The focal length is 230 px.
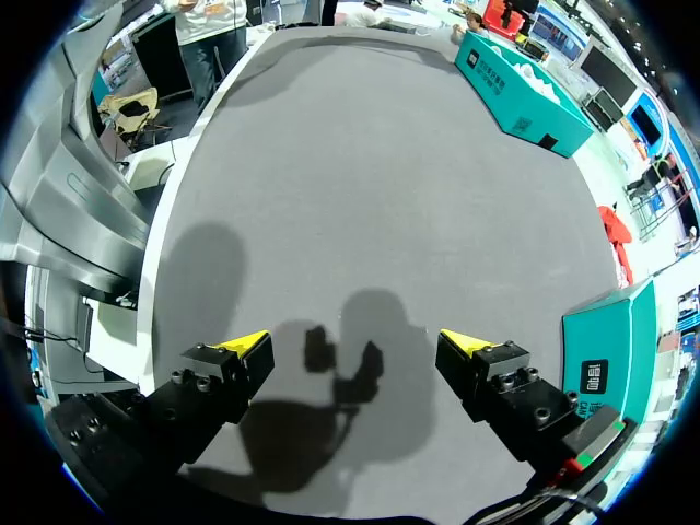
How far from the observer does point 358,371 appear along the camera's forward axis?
224 mm

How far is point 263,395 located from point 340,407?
86 mm

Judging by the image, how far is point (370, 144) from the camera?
0.329 meters

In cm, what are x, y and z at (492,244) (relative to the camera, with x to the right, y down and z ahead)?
(20.0, -1.1, 28.7)

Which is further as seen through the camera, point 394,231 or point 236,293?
point 394,231

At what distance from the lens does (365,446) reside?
19.2 cm

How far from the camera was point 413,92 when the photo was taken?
1.312 feet

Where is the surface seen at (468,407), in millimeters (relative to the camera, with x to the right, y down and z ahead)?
(44, 59, 66)

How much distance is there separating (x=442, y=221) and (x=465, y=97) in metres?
0.388

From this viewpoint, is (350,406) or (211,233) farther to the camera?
(211,233)

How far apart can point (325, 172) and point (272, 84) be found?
0.297 m

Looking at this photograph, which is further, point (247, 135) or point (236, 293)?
point (247, 135)

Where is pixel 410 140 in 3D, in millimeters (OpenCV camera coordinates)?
(95, -183, 340)

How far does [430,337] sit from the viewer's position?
0.240 metres

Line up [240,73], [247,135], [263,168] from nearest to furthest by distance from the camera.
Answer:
[263,168] → [247,135] → [240,73]

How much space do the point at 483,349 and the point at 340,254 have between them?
8.25 inches

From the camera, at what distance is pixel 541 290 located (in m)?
0.269

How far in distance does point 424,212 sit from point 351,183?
105 millimetres

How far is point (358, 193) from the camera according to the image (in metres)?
0.296

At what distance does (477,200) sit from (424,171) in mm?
93

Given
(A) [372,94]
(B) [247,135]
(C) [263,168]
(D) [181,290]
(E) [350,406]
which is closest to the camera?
(E) [350,406]

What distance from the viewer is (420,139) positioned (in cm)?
34.4

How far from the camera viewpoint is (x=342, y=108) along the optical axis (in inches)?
14.09
